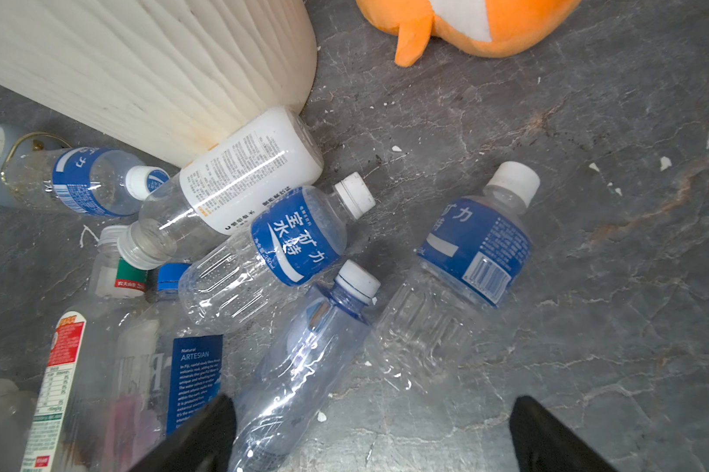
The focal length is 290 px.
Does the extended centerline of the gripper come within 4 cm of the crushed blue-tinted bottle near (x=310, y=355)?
No
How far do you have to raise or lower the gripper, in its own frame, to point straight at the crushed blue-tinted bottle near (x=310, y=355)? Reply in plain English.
Move 6.7 cm down.
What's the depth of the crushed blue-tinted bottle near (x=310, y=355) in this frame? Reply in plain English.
Depth: 19.9 cm.
